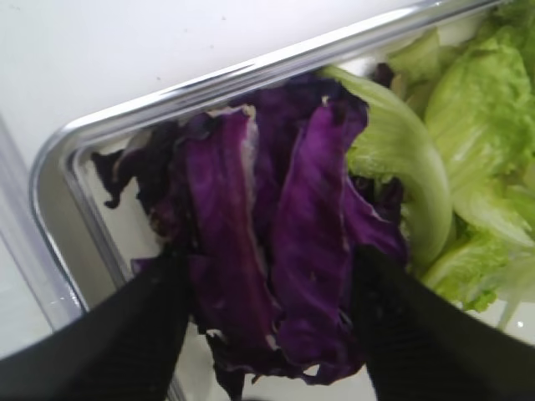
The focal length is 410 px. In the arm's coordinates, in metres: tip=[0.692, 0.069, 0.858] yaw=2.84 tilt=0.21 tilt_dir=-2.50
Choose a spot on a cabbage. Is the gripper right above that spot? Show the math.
Cabbage: pixel (275, 250)
Spot straight below the gripper: (261, 244)
Offset right in the picture ≈ 0.005 m
Offset up in the picture ≈ -0.002 m
Picture right, in the arm's axes = (cos(yaw), sin(yaw)) = (cos(2.84), sin(2.84)) = (-0.955, 0.297)
Picture up, in the arm's axes = (-sin(yaw), cos(yaw)) = (-0.297, -0.955)
Move = offset right × picture right + offset up × picture up = 0.005 × (-0.955, 0.297) + (-0.002) × (-0.297, -0.955) = (-0.004, 0.003) m
Goal = tip + move = (0.692, 0.069) + (-0.004, 0.003) = (0.688, 0.072) m
Length of the move = √((-0.004)² + 0.003²) = 0.005 m
Lined up (within 0.02 m)? 0.005 < 0.02, so yes
